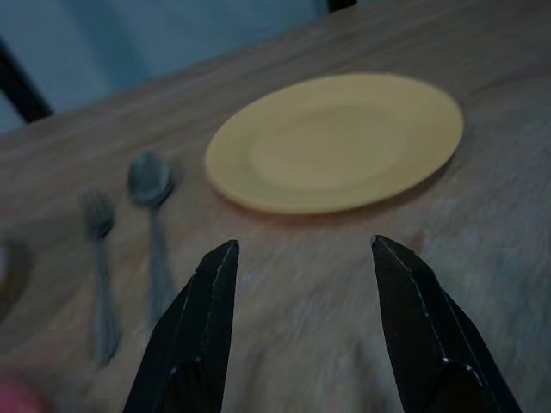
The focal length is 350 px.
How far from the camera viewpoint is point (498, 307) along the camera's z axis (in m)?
0.16

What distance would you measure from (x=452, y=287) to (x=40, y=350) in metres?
0.22

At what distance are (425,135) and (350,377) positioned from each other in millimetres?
178

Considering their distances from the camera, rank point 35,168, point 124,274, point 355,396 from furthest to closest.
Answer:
point 35,168
point 124,274
point 355,396

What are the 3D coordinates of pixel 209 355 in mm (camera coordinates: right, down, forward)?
(-14, 31, 71)

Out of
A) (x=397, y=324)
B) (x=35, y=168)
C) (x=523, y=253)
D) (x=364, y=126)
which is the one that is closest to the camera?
(x=397, y=324)

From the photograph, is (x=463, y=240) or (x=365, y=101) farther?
(x=365, y=101)

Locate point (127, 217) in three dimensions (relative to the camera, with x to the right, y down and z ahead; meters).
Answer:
(-0.114, 0.008, 0.265)

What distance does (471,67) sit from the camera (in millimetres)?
334

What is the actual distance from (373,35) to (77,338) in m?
0.47

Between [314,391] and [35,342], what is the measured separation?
158 mm

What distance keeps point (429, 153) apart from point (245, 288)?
5.84 inches

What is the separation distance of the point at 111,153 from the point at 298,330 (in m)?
0.29

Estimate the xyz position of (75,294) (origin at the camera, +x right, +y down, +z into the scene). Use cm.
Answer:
(-12.7, 5.5, 21.7)

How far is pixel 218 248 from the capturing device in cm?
10.0

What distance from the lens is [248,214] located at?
24.1 cm

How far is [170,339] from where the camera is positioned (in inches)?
2.75

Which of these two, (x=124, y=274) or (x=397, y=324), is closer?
(x=397, y=324)

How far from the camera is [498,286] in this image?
0.17 metres

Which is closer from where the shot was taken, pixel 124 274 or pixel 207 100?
pixel 124 274

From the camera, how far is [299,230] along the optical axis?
0.22 meters

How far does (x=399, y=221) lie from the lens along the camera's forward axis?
0.21 m

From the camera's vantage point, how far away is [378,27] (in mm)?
487
